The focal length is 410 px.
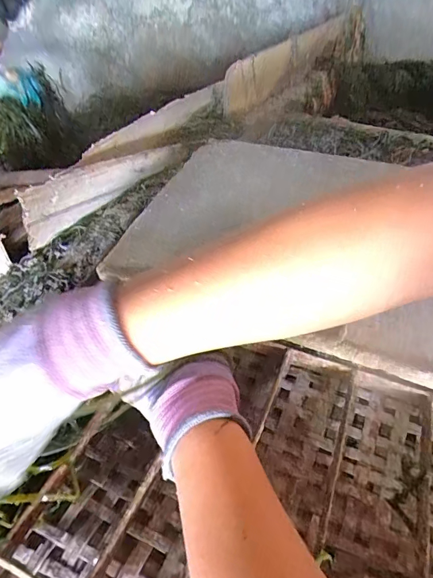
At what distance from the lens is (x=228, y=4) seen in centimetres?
141.5

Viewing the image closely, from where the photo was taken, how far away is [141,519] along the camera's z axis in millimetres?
287

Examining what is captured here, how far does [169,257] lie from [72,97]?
68.16 inches

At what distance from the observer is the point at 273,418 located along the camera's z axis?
0.35m

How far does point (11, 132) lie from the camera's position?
3.326 ft

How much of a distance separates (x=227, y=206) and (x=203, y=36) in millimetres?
1308

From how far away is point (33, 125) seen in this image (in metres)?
1.00

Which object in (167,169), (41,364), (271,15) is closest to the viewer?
(41,364)

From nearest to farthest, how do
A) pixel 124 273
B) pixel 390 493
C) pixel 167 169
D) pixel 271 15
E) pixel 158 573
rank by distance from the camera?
pixel 158 573 → pixel 390 493 → pixel 124 273 → pixel 167 169 → pixel 271 15

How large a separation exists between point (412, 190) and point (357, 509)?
0.23 m

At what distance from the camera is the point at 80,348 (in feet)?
0.60

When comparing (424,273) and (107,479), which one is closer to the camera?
(424,273)

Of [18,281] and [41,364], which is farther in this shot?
[18,281]

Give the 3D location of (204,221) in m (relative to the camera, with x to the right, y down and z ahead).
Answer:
(-0.014, -0.079, 0.478)

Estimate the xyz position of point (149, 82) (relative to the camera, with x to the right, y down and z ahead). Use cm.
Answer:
(-28.2, -87.1, 171.6)

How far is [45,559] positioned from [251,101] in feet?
2.54

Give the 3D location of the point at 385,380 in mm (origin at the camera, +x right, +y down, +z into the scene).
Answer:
(142, 77, 343)

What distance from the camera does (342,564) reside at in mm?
266

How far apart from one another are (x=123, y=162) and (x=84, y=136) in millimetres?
681

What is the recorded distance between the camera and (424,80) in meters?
1.08

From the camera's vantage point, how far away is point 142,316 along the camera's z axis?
0.636 ft

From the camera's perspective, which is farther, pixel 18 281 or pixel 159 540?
pixel 18 281

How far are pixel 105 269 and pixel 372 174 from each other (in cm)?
36.1
